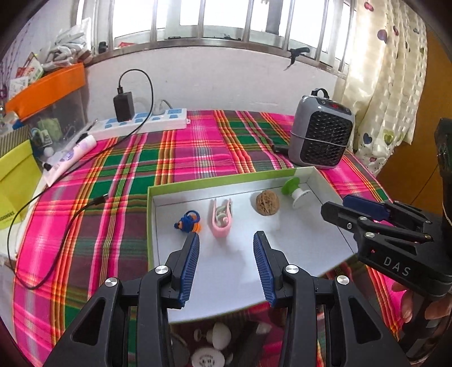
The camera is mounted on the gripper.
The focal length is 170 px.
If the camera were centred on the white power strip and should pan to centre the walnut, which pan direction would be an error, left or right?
left
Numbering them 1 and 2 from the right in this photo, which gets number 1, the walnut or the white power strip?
the walnut
